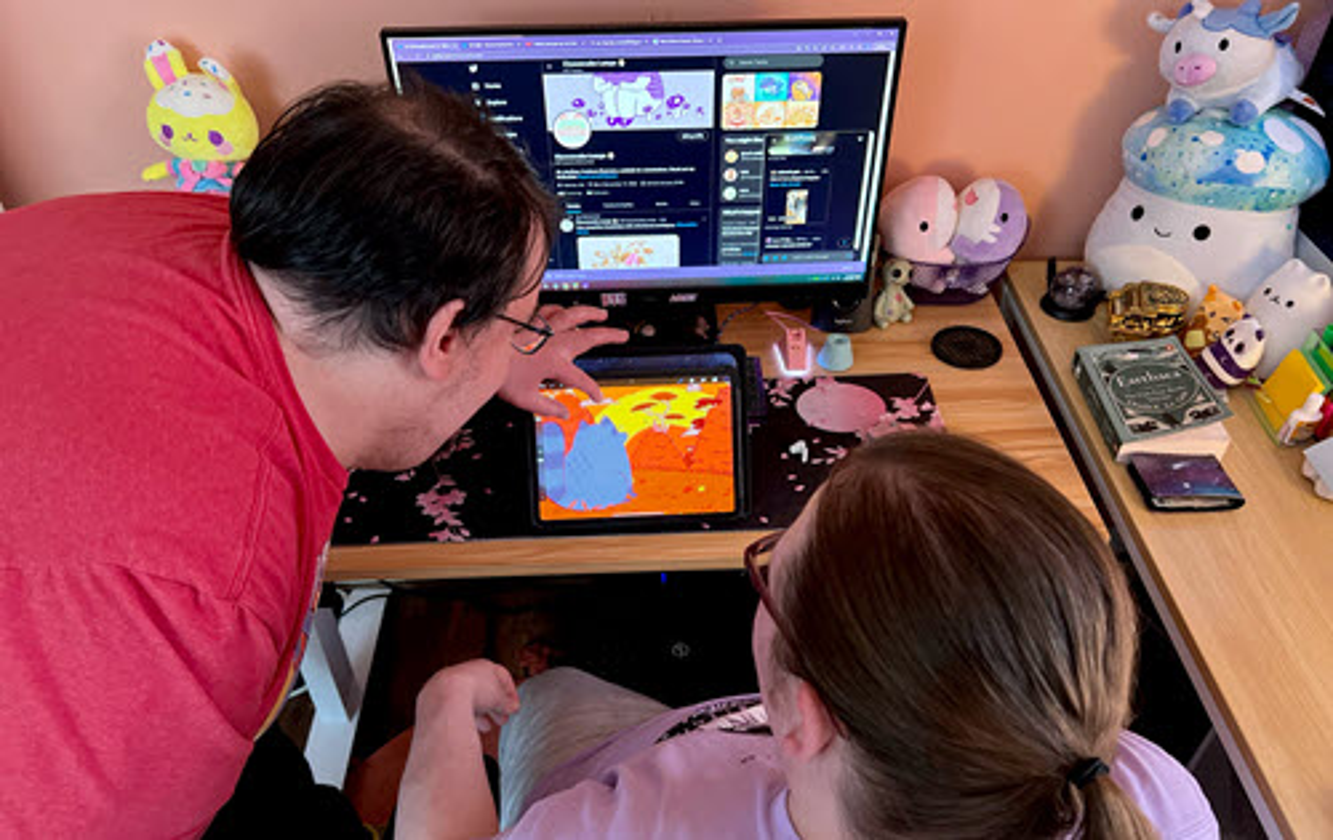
- the drawing tablet seen at column 646, row 444 camera range: 4.4 ft
- the book seen at column 1150, row 398 width: 0.5 ft
- depth of the desktop monitor seen at column 691, row 148: 4.4 ft
- 3D distance between the desktop monitor seen at column 691, row 148 and the book seen at column 1150, row 398: 1.9 ft
